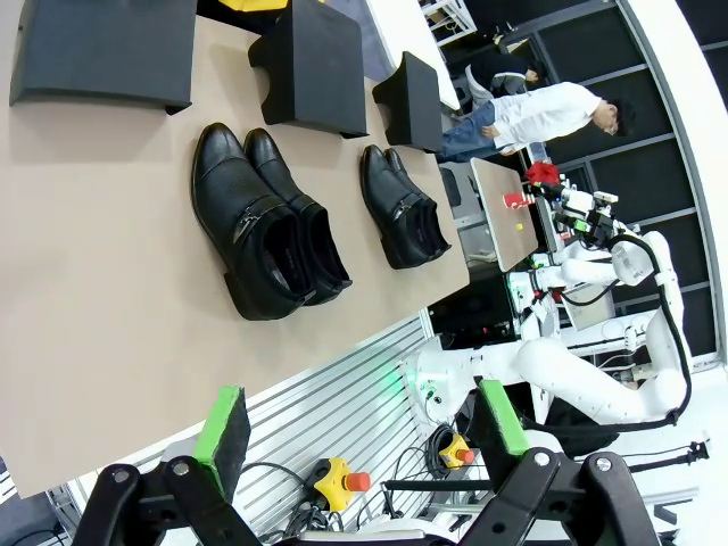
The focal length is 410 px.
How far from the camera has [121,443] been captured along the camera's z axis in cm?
34.8

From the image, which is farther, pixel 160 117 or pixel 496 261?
pixel 496 261

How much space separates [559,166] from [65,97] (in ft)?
16.415

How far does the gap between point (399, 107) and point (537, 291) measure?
5.061 ft

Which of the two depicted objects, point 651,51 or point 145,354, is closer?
point 145,354

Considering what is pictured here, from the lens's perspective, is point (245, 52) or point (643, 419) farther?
point (643, 419)

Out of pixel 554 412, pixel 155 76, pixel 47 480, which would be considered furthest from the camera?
pixel 554 412

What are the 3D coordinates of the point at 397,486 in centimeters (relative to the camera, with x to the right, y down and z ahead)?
(7.4, 44.0, 80.2)

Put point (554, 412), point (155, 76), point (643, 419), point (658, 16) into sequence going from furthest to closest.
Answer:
1. point (658, 16)
2. point (554, 412)
3. point (643, 419)
4. point (155, 76)

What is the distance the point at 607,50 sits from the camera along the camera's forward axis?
3.563 metres

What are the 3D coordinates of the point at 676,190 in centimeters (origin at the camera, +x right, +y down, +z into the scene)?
(349.6, -99.1, 359.8)

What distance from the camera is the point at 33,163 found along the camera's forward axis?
317 millimetres

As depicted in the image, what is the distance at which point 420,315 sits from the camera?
47.31 inches

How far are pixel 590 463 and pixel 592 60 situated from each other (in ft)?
16.712

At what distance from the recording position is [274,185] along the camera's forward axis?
542mm

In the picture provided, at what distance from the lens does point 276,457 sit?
2.222 ft

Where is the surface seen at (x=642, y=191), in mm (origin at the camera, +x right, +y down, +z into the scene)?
(3169, -995, 3872)

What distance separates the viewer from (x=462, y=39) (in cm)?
448.3

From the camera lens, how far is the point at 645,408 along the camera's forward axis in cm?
76.6

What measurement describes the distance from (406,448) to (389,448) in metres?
0.077

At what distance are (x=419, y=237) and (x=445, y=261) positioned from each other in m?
0.299

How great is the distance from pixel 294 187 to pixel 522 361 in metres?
0.689

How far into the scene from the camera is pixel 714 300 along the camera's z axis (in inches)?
135.90
